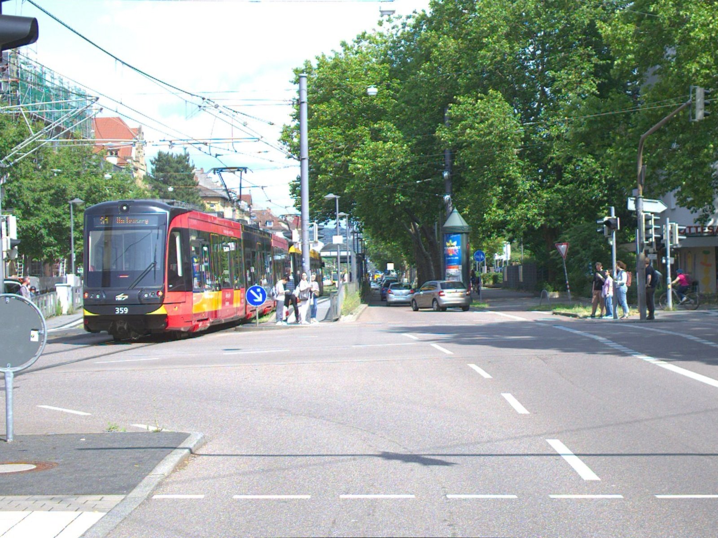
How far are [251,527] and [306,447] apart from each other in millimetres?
4357

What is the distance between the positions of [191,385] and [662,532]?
13416 millimetres

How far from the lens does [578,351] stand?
96.8 feet

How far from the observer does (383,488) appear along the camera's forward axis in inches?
426

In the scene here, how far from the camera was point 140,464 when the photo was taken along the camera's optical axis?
464 inches

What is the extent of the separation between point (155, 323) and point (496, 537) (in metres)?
28.6

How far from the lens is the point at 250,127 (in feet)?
164

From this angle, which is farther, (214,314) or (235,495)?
(214,314)

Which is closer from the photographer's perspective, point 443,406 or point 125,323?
point 443,406

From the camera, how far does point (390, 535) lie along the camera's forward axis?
8.87 m

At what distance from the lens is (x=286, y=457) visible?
1267 cm

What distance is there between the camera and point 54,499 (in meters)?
10.2

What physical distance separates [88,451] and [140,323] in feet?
75.6

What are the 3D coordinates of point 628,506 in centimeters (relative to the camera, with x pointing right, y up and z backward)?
(175, -153, -997)

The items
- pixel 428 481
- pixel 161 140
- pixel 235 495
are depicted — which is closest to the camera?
pixel 235 495

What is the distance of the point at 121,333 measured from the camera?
35750mm

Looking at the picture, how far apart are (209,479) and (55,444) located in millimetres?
2399

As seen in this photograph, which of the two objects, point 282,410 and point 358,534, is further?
point 282,410

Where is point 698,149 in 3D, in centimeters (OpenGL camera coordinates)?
(1371, 480, -6192)

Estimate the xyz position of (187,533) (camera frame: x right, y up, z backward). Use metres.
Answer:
(-0.99, -1.52, -8.90)

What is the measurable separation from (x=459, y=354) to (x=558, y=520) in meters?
19.3

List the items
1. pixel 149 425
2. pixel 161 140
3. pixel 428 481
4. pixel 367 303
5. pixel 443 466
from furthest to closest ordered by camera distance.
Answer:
pixel 367 303
pixel 161 140
pixel 149 425
pixel 443 466
pixel 428 481

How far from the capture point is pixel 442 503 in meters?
10.1
